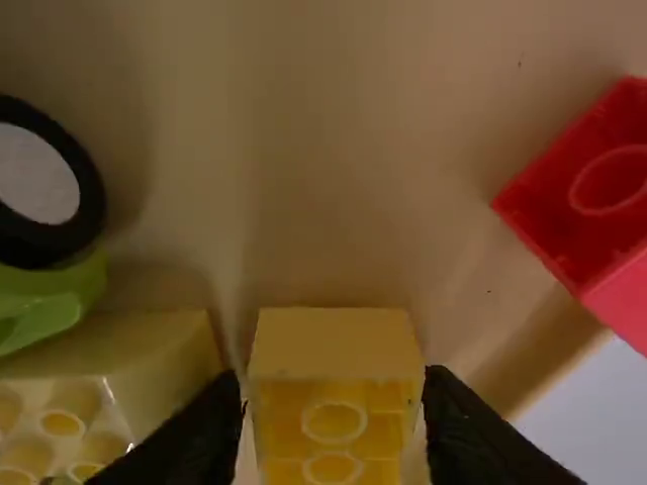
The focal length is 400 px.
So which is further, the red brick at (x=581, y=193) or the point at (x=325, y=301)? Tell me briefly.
Farther: the point at (x=325, y=301)
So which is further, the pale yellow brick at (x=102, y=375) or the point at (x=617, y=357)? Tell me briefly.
Farther: the point at (x=617, y=357)
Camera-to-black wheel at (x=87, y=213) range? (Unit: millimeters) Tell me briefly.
Somewhere near 72 mm.
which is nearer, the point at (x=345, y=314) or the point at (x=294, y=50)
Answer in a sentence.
The point at (x=294, y=50) is nearer.
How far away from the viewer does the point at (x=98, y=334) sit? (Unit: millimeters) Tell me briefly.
Looks like 79 mm.
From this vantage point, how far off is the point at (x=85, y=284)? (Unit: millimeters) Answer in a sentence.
It's roughly 71 mm from the lens.
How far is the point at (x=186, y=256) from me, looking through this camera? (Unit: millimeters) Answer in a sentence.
That's 85 mm.
